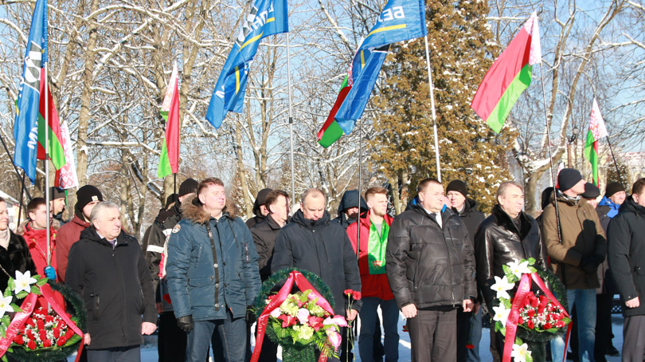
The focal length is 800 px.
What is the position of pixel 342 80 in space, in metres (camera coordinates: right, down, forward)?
(0.65, -3.41, 27.32)

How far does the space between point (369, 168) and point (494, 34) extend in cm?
661

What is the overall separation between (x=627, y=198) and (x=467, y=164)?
19.9 meters

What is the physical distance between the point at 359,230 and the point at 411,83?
19.0 metres

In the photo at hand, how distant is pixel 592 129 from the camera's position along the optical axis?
15385 mm

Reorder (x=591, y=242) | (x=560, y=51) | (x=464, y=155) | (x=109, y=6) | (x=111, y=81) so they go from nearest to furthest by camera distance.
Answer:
(x=591, y=242) → (x=109, y=6) → (x=111, y=81) → (x=464, y=155) → (x=560, y=51)

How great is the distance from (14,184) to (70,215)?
21106 mm

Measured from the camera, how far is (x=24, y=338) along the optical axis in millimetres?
5450

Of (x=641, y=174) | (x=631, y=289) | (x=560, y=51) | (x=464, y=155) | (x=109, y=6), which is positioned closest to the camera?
(x=631, y=289)

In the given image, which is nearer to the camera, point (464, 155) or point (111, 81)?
point (111, 81)

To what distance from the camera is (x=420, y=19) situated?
377 inches

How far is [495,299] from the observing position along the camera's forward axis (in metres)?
6.87

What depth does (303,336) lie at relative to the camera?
6.00m

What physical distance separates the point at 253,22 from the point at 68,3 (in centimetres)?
1073

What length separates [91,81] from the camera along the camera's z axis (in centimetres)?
1658

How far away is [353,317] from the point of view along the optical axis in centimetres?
702

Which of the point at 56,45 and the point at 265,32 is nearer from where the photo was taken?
the point at 265,32

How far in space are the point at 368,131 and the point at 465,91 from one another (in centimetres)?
411

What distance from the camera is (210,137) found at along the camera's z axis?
23662mm

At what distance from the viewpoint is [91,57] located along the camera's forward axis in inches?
661

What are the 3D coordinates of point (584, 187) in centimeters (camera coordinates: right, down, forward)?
(293, 8, 912)

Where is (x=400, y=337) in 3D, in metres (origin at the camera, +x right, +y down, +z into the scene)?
(1.09, 2.18, 11.16)

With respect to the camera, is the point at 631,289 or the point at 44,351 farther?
the point at 631,289
